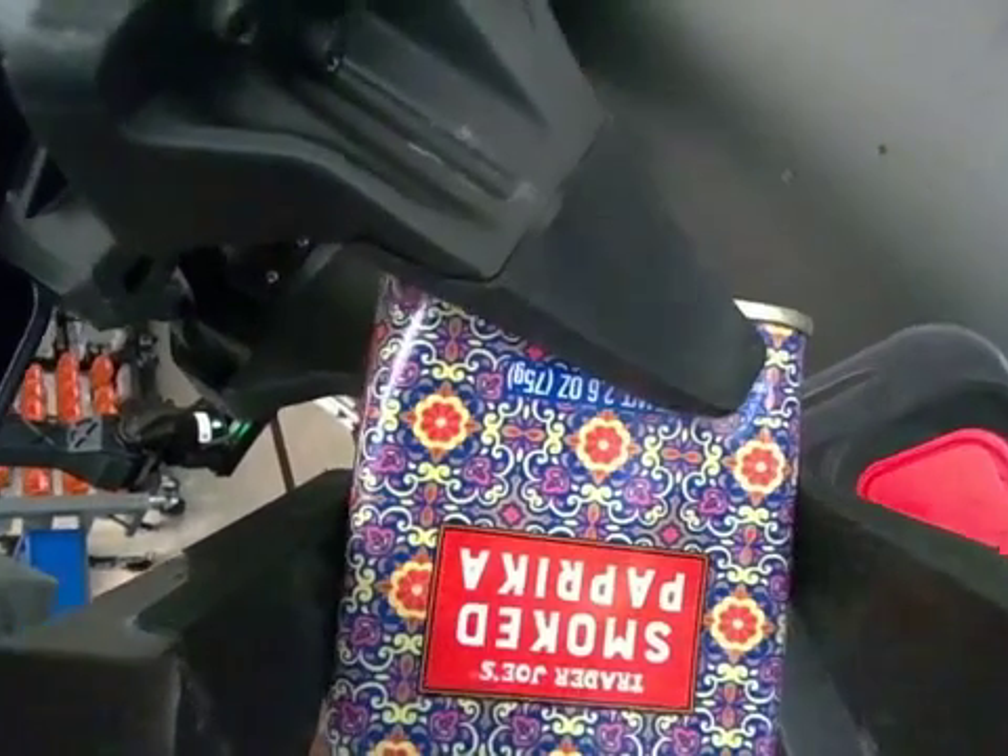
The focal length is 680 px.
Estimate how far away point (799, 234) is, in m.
0.355
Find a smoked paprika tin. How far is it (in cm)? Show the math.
Pixel: (568, 549)
Edges: (352, 513), (787, 548)
Span in pixels = √((787 − 352)² + (548 − 513)²) = 436 px
Actual span ≈ 5.9 cm
Depth = focal length × actual span / span in pixels = 680 × 5.9 / 436 = 9.2 cm
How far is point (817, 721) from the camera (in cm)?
32.5
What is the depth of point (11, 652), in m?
0.041
